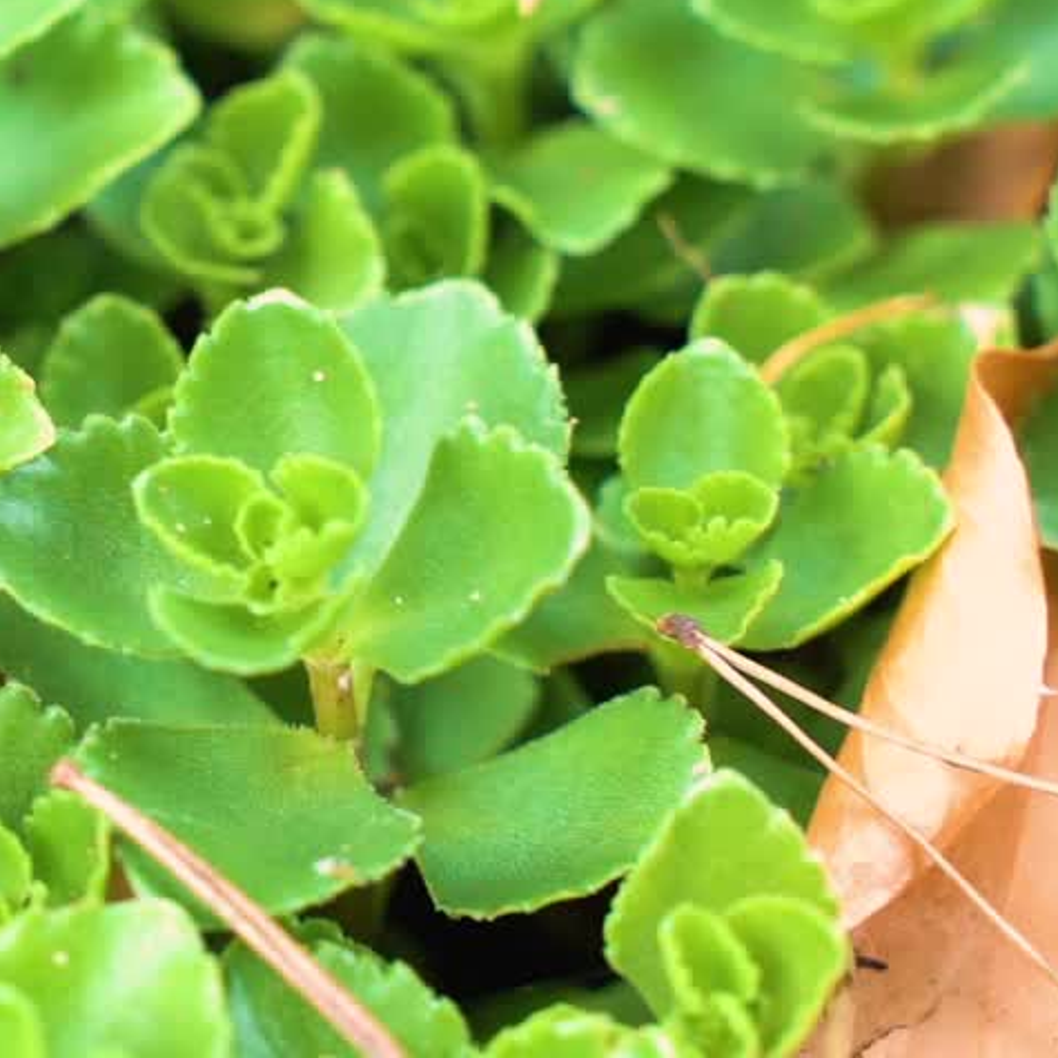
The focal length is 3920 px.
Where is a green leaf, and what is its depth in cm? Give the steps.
Location: (239, 787)
Endpoints: (81, 747), (404, 856)
Span in the image = sqrt((404 - 81)^2 + (856 - 747)^2) = 341 px
Physical span: about 1.7 cm
Depth = focal length * physical span / span in the image = 3920 * 1.7 / 341 = 19.5 cm
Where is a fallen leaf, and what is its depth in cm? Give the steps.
Location: (954, 651)
Endpoints: (869, 918), (1050, 344)
Span in the image = sqrt((1050 - 869)^2 + (918 - 344)^2) = 602 px
Physical span: about 3.1 cm
Depth = focal length * physical span / span in the image = 3920 * 3.1 / 602 = 20.2 cm
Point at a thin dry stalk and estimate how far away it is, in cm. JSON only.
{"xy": [1005, 774], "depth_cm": 19.6}
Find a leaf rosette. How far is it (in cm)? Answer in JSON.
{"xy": [306, 493], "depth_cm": 19.2}
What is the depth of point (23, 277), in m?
0.234
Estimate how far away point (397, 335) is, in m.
0.206
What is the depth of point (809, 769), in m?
0.205
